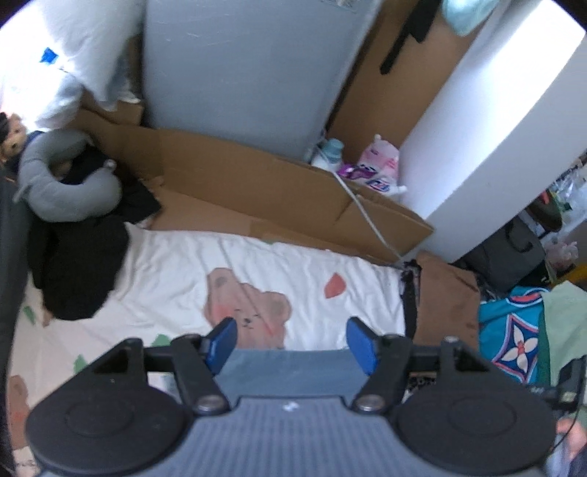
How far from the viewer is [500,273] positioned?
84.7cm

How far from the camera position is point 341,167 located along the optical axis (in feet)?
2.103

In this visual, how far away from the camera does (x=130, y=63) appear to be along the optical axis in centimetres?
41.0

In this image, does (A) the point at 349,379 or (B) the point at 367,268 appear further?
(B) the point at 367,268

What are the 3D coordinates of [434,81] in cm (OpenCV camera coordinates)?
(40.9, -48.4, 57.3)

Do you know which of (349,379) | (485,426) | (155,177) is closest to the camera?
(485,426)

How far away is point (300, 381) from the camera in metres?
0.534

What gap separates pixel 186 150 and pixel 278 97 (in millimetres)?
266

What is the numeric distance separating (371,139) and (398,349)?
856 mm

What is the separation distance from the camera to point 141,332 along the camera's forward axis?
0.502 m

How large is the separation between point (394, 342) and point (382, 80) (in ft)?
2.559

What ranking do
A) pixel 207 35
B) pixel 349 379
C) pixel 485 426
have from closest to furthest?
pixel 485 426 < pixel 207 35 < pixel 349 379

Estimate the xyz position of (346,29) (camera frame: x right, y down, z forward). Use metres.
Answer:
(0.106, -0.411, 0.367)

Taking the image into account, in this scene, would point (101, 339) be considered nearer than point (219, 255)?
Yes

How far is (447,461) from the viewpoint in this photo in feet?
0.109

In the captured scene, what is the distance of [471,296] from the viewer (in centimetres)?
66.1

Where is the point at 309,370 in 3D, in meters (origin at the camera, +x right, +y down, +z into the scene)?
(0.043, 0.254, 0.549)

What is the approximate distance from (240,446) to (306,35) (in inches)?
21.83

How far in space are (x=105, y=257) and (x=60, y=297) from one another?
15.9 centimetres

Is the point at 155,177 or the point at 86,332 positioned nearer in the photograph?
the point at 86,332

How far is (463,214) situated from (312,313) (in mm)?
464

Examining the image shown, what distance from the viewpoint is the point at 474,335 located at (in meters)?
0.624

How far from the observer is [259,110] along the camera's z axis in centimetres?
52.7
